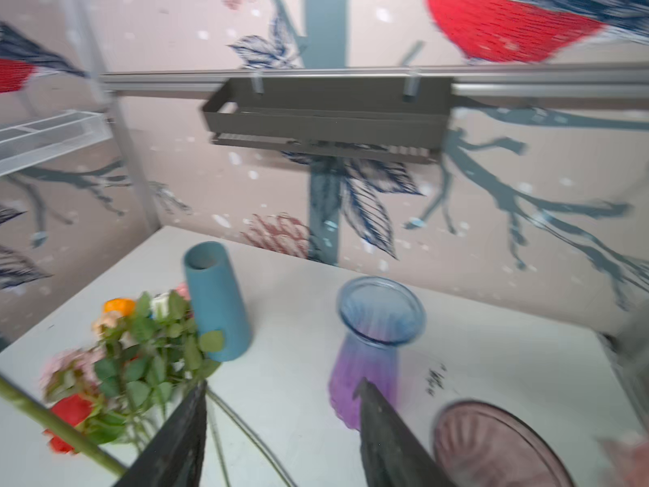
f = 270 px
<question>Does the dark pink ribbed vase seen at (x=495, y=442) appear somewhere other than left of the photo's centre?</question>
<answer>yes</answer>
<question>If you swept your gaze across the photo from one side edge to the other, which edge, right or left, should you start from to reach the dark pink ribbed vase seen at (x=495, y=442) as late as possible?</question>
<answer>left</answer>
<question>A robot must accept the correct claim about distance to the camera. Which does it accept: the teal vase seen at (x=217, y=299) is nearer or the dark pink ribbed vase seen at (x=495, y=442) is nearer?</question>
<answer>the dark pink ribbed vase is nearer</answer>
